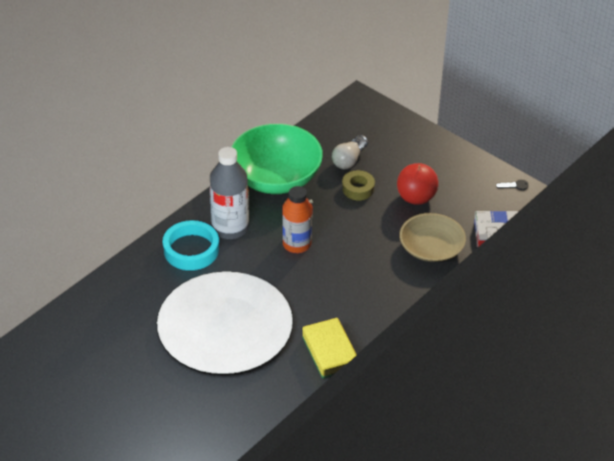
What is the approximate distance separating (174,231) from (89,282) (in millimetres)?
171

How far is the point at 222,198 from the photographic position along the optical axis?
2.404 meters

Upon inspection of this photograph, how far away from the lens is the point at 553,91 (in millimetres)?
2884

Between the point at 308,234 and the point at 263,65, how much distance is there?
6.164ft

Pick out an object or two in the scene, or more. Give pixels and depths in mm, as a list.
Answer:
- bowl (433,237): 2473 mm
- bottle (297,221): 2396 mm

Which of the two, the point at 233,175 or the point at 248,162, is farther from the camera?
the point at 248,162

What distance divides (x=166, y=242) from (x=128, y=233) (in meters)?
1.322

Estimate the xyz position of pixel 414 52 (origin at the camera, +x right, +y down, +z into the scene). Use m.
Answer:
(0.325, -0.536, 4.292)

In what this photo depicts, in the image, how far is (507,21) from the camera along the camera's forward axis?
2.866 m

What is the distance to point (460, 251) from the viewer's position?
2.421 metres

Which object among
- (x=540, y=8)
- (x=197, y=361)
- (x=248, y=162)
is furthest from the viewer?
(x=540, y=8)

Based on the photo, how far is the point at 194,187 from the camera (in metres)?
3.859

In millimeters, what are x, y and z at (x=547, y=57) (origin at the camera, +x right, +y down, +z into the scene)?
(480, -346, 2843)

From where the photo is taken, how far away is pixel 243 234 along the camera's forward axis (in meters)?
2.477

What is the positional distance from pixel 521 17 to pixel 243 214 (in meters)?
0.772

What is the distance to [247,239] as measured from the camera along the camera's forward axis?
2470 mm

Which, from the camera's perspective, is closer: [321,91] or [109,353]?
[109,353]

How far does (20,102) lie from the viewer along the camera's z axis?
4105 mm
